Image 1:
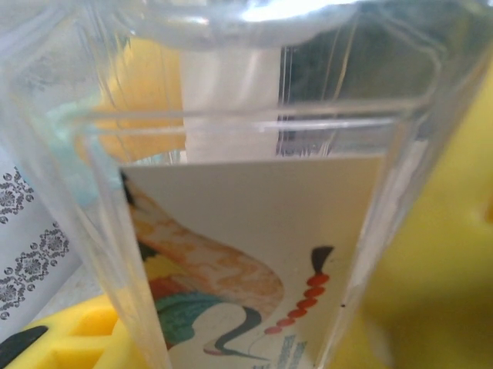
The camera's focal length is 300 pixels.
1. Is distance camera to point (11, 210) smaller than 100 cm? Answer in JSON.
{"value": true}
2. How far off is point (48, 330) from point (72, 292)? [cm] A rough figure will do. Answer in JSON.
{"value_cm": 65}
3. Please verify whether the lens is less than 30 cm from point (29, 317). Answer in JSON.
{"value": false}
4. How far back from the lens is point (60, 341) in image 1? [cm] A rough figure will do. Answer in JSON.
{"value_cm": 6}
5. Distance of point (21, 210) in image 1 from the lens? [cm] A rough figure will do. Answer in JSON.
{"value_cm": 59}
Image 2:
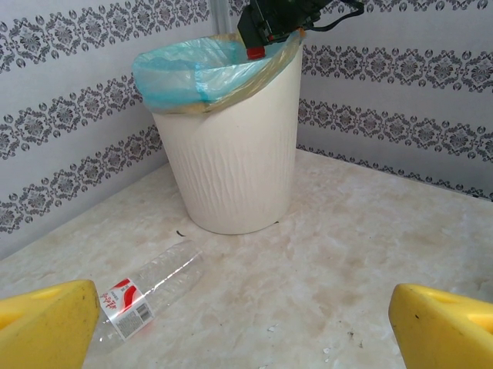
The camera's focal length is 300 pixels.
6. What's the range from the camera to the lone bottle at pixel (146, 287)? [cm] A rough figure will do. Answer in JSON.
{"value_cm": 41}
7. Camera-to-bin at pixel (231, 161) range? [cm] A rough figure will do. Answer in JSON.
{"value_cm": 45}
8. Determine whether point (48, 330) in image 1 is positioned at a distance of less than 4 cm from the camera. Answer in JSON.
{"value": false}
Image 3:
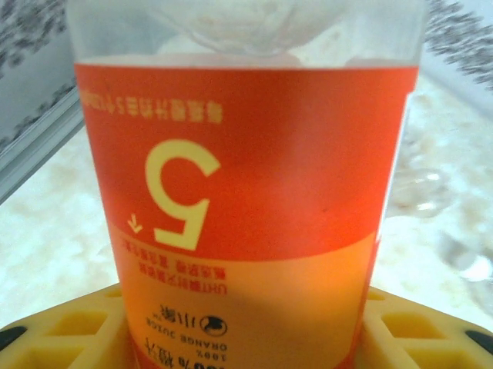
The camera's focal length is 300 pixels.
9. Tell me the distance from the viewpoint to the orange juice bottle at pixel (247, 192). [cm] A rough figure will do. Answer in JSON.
{"value_cm": 4}
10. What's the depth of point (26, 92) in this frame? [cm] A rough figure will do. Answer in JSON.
{"value_cm": 32}
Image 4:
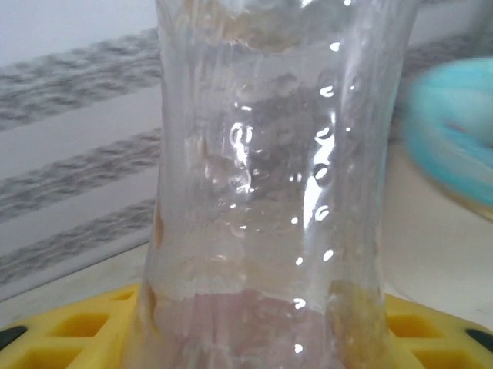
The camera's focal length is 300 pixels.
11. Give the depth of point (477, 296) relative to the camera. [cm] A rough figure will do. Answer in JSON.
{"value_cm": 40}
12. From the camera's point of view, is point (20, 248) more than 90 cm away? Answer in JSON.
{"value": false}
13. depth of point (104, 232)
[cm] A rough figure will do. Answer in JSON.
{"value_cm": 54}
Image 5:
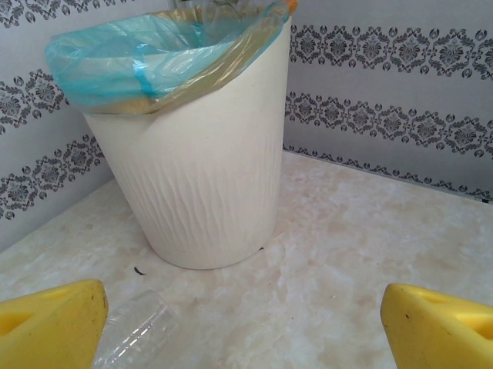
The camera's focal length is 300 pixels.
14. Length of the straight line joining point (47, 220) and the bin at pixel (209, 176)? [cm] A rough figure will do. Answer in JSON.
{"value_cm": 42}
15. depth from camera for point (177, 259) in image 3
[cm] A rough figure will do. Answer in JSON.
{"value_cm": 5}
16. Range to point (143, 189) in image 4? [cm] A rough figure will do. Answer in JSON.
{"value_cm": 51}
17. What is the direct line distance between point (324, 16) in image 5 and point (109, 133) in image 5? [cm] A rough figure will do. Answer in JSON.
{"value_cm": 45}
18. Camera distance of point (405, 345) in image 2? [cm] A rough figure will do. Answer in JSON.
{"value_cm": 9}
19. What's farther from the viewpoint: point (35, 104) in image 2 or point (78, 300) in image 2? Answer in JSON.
{"value": "point (35, 104) in image 2"}
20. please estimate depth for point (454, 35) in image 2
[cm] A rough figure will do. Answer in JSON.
{"value_cm": 53}
